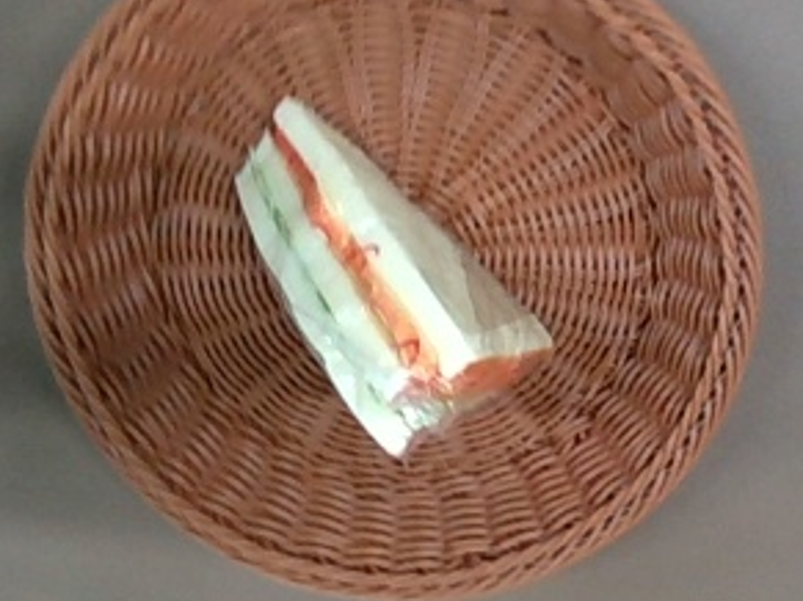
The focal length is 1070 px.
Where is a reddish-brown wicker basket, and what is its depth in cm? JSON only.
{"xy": [503, 73], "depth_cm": 43.9}
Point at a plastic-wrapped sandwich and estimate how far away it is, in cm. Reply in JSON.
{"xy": [418, 334], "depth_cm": 36.4}
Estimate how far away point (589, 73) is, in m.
0.441
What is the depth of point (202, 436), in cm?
47.2
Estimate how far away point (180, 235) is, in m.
0.463
